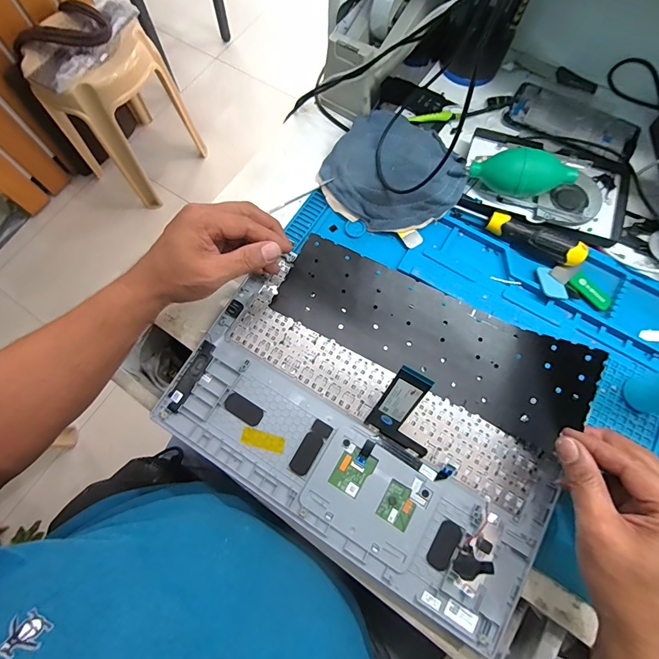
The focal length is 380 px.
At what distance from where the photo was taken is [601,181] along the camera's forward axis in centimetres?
45.1

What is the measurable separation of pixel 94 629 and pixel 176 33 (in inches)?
76.11

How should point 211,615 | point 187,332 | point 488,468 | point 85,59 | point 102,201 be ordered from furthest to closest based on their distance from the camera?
point 102,201 → point 85,59 → point 187,332 → point 488,468 → point 211,615

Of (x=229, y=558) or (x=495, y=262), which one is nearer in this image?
(x=229, y=558)

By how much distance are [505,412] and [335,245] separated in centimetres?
24.2

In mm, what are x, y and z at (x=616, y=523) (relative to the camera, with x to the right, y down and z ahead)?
(197, 132, 280)

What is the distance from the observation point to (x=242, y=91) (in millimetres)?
1535

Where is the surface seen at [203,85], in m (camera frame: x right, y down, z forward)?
(-0.529, -1.021, 1.496)

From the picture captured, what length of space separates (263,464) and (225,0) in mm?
1857

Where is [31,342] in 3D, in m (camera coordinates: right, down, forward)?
(-0.273, 0.012, 0.331)

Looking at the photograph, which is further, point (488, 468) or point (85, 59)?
point (85, 59)

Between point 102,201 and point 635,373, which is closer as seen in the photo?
point 635,373

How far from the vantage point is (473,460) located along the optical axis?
371 mm

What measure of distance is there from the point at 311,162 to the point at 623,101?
421mm

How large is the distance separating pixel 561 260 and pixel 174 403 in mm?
436

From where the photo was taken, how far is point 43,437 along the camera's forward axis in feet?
1.151

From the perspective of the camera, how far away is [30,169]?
1253mm

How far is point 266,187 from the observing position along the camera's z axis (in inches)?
18.04

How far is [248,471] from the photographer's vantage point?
1.197ft

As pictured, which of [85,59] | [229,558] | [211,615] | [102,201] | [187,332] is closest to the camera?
[211,615]

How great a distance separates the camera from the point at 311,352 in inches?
15.53

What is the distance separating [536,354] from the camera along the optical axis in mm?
378

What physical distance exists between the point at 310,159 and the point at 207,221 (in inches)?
8.41
